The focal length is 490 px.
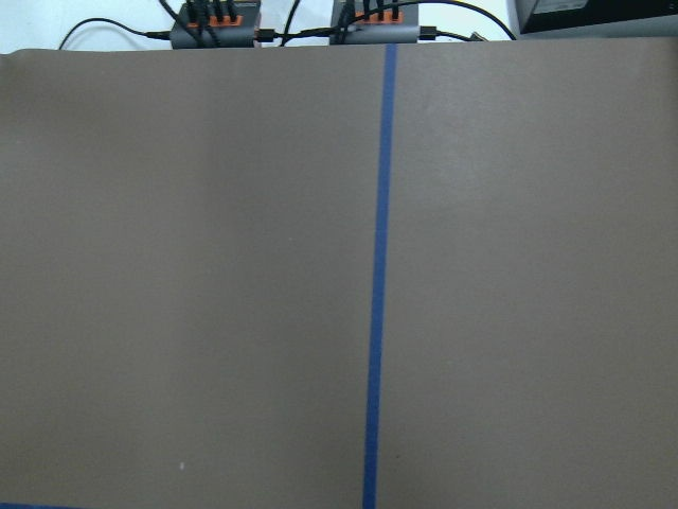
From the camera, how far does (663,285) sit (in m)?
0.38

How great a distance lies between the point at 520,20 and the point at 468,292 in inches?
12.17

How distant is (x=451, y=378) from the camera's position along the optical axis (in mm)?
384

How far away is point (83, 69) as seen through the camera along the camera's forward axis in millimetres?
453

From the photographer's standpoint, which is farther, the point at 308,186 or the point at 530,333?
the point at 308,186

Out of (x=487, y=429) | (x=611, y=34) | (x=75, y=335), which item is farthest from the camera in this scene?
(x=611, y=34)

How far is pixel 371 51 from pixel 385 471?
351 mm

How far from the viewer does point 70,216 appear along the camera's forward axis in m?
0.43

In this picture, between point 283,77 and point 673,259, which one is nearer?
point 673,259

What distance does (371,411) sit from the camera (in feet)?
1.27

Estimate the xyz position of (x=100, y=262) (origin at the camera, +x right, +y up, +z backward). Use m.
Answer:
(-0.208, -0.008, -0.425)

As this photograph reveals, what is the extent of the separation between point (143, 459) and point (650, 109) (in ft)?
1.66

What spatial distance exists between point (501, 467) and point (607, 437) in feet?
0.27

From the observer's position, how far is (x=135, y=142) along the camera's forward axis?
17.25 inches

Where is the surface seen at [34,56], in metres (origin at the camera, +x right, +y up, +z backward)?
(-0.288, 0.185, -0.460)

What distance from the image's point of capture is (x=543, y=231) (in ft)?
1.29

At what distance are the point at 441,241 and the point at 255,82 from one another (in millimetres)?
216

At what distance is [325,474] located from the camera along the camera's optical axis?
0.38 meters

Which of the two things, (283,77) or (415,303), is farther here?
(283,77)

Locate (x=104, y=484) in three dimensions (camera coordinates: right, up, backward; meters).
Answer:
(-0.191, -0.188, -0.396)

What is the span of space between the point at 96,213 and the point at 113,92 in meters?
0.11

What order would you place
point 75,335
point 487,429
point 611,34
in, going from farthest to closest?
1. point 611,34
2. point 75,335
3. point 487,429

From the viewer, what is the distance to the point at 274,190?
1.378ft
